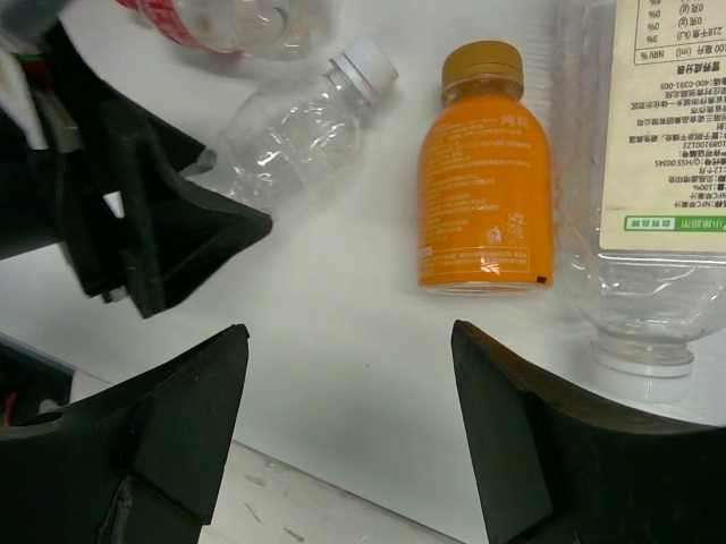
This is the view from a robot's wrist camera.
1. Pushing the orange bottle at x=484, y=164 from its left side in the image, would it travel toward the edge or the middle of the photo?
the edge
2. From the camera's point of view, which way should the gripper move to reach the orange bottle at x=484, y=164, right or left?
right
